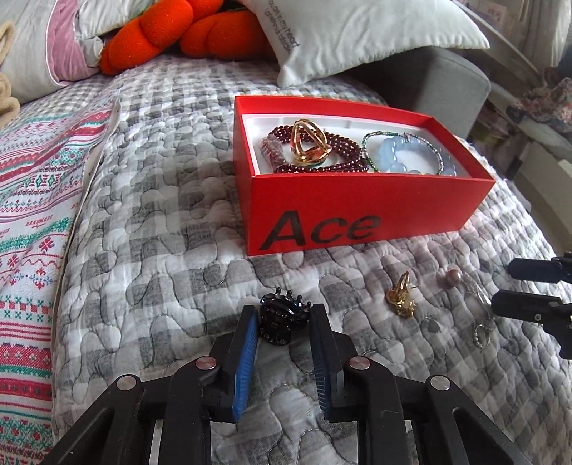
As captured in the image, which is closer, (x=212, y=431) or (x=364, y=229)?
(x=212, y=431)

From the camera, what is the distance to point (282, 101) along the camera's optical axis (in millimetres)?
169

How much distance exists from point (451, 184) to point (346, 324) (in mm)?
107

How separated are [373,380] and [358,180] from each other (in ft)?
0.291

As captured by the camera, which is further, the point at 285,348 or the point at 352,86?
the point at 352,86

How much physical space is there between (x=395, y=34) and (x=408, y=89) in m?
0.100

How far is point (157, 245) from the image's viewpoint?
0.144 metres

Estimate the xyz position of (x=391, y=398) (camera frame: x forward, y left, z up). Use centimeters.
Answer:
(6.1, -3.0, -4.5)

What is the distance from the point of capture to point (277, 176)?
0.110 m

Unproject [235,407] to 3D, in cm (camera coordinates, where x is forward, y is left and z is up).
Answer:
(6.6, 1.5, -5.0)

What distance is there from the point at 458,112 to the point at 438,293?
412 millimetres

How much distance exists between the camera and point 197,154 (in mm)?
204

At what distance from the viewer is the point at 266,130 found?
16.4cm

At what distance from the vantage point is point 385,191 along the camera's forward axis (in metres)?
0.133

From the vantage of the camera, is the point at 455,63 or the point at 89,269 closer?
the point at 89,269

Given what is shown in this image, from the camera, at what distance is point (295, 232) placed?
0.143m

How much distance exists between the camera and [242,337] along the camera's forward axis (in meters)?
0.094
